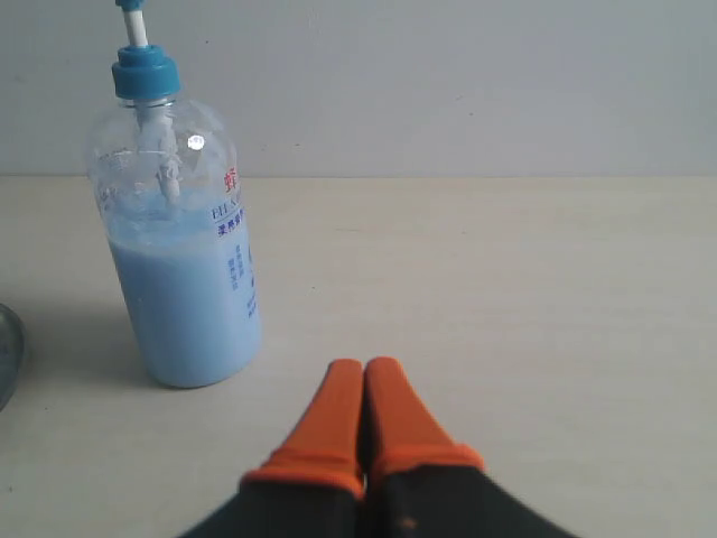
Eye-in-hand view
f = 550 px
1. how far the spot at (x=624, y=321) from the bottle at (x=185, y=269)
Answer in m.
about 0.332 meters
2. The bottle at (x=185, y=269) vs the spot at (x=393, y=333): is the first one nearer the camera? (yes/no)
yes
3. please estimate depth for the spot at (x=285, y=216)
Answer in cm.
about 60.2 centimeters
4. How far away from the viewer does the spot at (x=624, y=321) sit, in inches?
about 17.1 inches
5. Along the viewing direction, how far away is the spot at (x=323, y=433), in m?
about 0.086 meters
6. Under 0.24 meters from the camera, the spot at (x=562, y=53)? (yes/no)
no
